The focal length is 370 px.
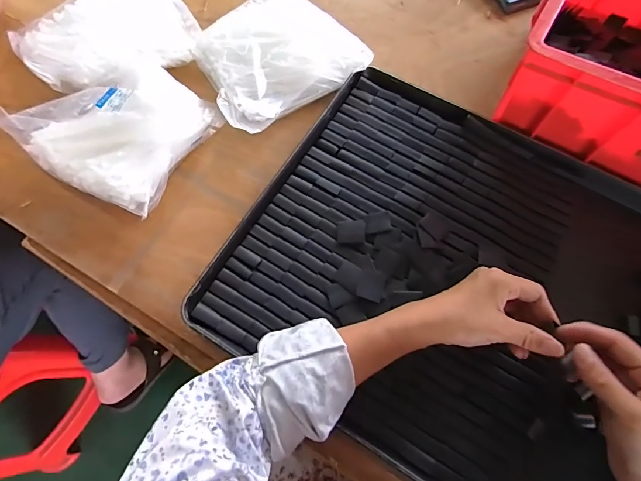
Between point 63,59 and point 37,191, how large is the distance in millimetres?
177

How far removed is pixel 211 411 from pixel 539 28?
1.501 feet

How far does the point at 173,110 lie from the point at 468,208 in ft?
1.243

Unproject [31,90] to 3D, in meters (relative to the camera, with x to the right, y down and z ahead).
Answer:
(-0.428, -0.226, 0.568)

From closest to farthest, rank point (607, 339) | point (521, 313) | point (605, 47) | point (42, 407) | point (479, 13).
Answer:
1. point (607, 339)
2. point (521, 313)
3. point (605, 47)
4. point (479, 13)
5. point (42, 407)

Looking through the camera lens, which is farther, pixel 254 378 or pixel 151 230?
pixel 151 230

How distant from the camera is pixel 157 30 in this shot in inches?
20.80

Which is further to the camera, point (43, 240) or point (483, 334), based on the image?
point (43, 240)

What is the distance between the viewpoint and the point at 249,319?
406 mm

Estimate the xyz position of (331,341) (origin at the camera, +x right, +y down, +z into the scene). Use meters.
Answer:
(0.011, 0.085, 0.324)

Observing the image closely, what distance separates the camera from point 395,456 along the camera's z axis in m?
0.354

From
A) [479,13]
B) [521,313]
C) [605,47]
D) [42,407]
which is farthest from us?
[42,407]

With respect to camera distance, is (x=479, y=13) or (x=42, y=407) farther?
(x=42, y=407)

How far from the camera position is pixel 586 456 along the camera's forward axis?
1.143 ft

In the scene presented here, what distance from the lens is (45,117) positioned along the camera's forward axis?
46.7cm

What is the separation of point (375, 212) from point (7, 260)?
0.665 metres

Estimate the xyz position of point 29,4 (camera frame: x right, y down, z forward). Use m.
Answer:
(-0.462, -0.378, 0.598)

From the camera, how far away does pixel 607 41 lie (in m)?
0.430

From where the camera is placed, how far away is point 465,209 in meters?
0.422

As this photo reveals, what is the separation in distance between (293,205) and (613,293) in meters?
0.368

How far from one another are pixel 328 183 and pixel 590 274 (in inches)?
12.74

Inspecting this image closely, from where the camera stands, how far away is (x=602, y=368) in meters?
0.290

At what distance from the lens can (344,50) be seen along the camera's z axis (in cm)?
48.1
